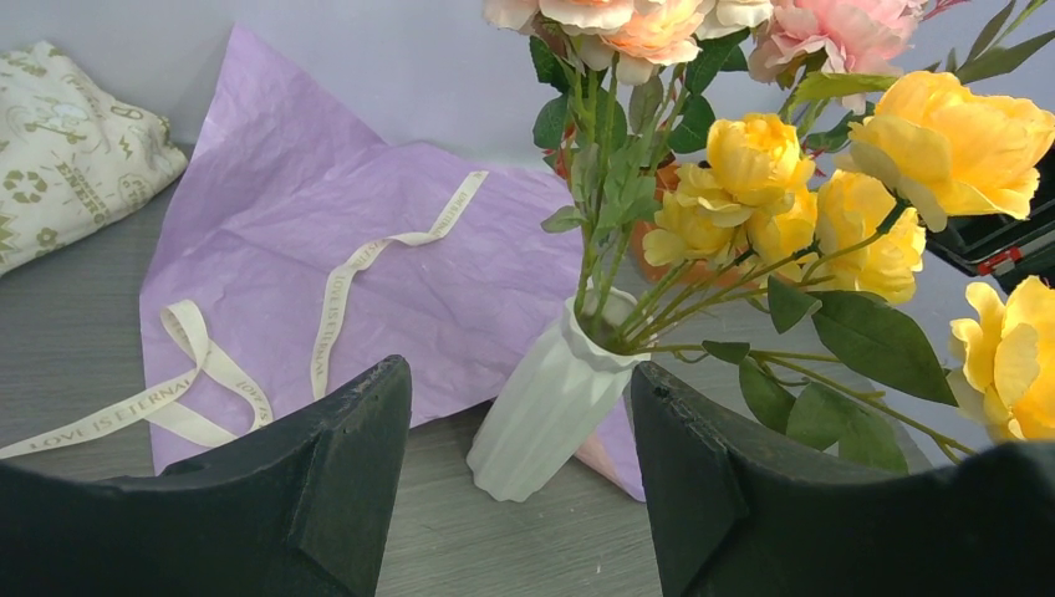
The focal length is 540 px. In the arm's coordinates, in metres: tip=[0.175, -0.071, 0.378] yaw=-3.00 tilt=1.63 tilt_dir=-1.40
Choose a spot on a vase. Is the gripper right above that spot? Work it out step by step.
Vase: at (569, 378)
Going straight down, the gripper lands: below the picture
Offset right in the picture ≈ 0.093 m
Offset up in the picture ≈ 0.131 m
Picture right, in the arm's axes = (cos(yaw), sin(yaw)) = (cos(-3.00), sin(-3.00)) = (-0.990, -0.141)
Picture up, in the arm's axes = (-sin(yaw), cos(yaw)) = (0.141, -0.990)
Move = offset right × picture right + offset up × picture up = 0.093 × (-0.990, -0.141) + 0.131 × (0.141, -0.990) = (-0.074, -0.143) m
Goal = tip + move = (0.175, -0.071) + (-0.074, -0.143) = (0.101, -0.214) m
Distance to move = √((-0.074)² + (-0.143)²) = 0.161 m
Lined up (within 0.02 m)? 0.161 ≥ 0.02, so no
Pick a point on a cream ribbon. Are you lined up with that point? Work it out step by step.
Cream ribbon: at (156, 407)
Going straight down, the gripper lands: below the picture
Offset right in the picture ≈ -0.204 m
Offset up in the picture ≈ 0.156 m
Picture right, in the arm's axes = (cos(yaw), sin(yaw)) = (cos(-3.00), sin(-3.00)) = (-0.990, -0.141)
Picture up, in the arm's axes = (-sin(yaw), cos(yaw)) = (0.141, -0.990)
Move = offset right × picture right + offset up × picture up = -0.204 × (-0.990, -0.141) + 0.156 × (0.141, -0.990) = (0.224, -0.126) m
Goal = tip + move = (0.175, -0.071) + (0.224, -0.126) = (0.399, -0.197) m
Distance to move = √(0.224² + (-0.126)²) = 0.257 m
Lined up (within 0.02 m)? 0.257 ≥ 0.02, so no
